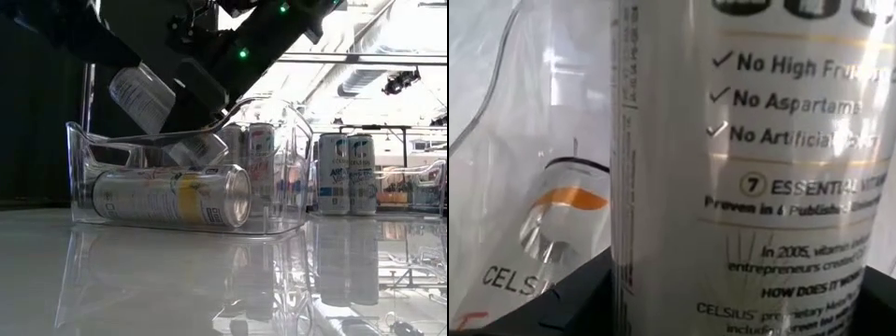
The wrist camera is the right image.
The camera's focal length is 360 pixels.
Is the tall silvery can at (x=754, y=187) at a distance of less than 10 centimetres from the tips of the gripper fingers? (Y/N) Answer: Y
